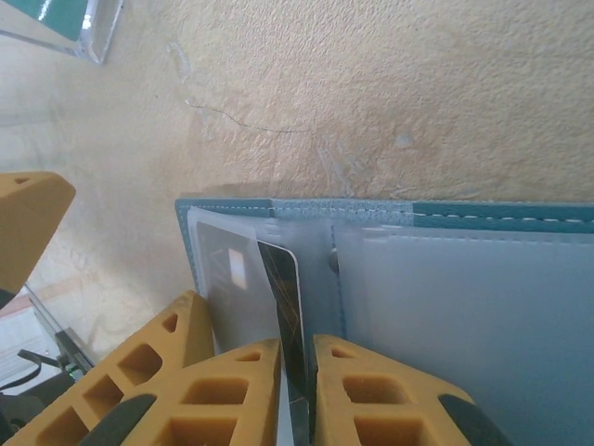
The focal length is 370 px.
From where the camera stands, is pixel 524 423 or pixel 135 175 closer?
pixel 524 423

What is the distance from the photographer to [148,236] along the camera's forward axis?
0.18m

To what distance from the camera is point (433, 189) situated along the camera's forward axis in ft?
0.24

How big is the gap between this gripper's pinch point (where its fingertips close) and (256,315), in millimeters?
21

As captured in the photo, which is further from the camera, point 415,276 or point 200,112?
point 200,112

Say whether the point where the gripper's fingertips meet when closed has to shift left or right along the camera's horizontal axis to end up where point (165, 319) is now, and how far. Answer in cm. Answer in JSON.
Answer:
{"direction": "left", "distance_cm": 4.2}

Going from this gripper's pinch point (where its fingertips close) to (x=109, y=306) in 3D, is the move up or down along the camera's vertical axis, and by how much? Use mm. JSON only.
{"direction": "down", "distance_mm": 30}

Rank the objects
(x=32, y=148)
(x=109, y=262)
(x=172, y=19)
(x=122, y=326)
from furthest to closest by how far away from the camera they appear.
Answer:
1. (x=32, y=148)
2. (x=122, y=326)
3. (x=109, y=262)
4. (x=172, y=19)

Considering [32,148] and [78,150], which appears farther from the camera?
[32,148]

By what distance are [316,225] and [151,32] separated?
0.307 feet

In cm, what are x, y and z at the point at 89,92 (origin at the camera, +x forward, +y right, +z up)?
(18.0, -10.2, 6.3)

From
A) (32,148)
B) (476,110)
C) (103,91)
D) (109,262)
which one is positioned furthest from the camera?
(32,148)

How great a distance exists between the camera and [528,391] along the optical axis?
2.60 inches

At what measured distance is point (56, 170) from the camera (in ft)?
0.87

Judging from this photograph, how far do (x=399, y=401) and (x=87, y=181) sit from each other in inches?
8.61

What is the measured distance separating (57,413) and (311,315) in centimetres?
7.2

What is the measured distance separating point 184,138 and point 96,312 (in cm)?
24.2

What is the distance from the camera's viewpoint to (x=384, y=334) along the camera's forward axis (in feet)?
0.27

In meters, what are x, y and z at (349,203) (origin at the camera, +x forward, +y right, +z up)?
(0.086, 0.013, 0.004)

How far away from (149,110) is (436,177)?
11.6 centimetres

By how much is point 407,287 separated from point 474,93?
1.53 inches

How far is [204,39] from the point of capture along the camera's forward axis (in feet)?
0.35

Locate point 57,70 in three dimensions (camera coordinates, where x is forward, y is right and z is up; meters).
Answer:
(0.202, -0.133, 0.084)

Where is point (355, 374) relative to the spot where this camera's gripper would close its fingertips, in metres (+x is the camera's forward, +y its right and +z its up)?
(-0.022, 0.011, 0.004)

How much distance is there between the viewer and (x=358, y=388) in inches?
2.86

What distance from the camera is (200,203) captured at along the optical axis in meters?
0.13

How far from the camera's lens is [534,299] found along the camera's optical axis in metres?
0.06
